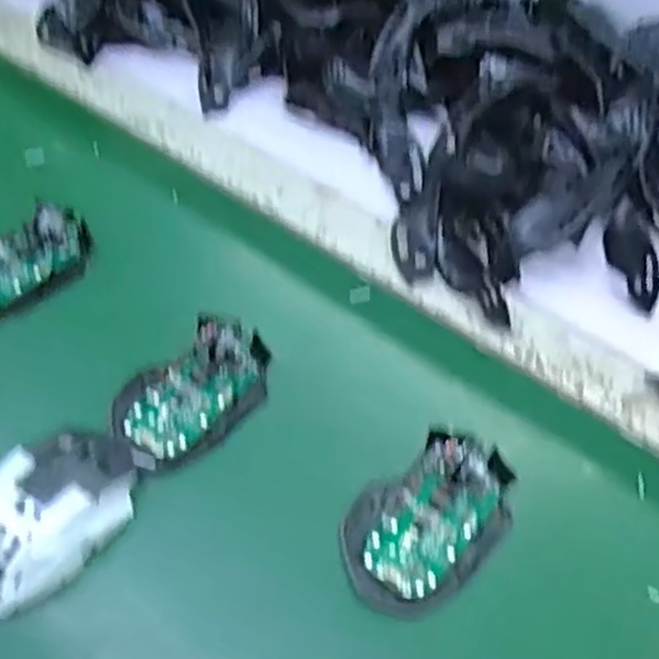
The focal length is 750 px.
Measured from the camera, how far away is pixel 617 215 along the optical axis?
586mm

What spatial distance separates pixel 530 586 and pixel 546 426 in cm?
10.4

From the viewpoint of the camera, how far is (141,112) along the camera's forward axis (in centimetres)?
66.1

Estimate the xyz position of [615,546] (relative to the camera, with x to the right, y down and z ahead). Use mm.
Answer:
(165, 127, 433)

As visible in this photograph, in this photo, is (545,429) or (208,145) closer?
(545,429)

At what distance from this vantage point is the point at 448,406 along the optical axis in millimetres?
487

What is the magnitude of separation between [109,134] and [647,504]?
0.495m

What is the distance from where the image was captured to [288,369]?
19.60 inches

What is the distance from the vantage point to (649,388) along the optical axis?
49.6cm

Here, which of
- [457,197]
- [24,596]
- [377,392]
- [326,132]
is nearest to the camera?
[24,596]

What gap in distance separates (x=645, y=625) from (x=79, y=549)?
320 mm

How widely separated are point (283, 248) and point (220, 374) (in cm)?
13.4

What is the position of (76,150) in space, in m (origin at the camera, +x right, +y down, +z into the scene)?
(-0.208, -0.144, 0.626)

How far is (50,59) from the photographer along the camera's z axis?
708 mm

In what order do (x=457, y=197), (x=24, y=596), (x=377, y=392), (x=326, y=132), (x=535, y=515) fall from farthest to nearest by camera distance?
(x=326, y=132) > (x=457, y=197) > (x=377, y=392) > (x=535, y=515) > (x=24, y=596)

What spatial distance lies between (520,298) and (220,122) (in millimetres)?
298

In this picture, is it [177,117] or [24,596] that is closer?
[24,596]

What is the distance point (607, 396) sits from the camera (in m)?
0.492

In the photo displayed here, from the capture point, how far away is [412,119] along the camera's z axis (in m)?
0.653

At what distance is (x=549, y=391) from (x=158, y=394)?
9.91 inches

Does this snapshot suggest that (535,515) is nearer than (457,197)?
Yes

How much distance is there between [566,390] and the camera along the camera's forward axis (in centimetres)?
49.6

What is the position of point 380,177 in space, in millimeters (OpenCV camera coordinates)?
(39, -116, 616)
